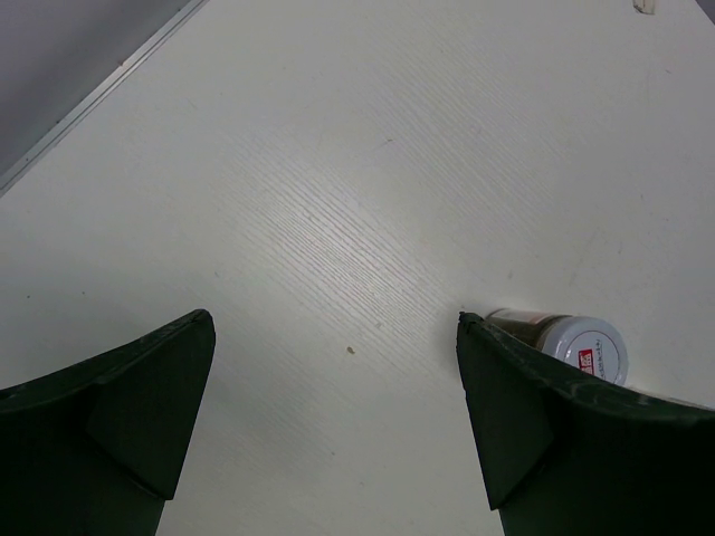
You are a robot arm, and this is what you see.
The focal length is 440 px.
How far away from the viewer does point (66, 85) sit (mm)? Reply in plain English. Point (66, 85) sits about 301 mm away.
What's the distance to point (418, 118) from the camera position (mm)? Reply in plain English. The depth is 360 mm.
Point (135, 258) closer than 460 mm to the lens? (Y/N) Y
Which is farther away in this picture, the small jar @ (570, 344) or point (423, 462)? Reply in plain English. I'd go with point (423, 462).
depth from camera for point (692, 183)
(in mm) Reply in plain English. 432 mm.
How much further from the camera does point (375, 422) appear to be than point (93, 388) (mm)? Reply in plain English. Roughly 261 mm farther from the camera.
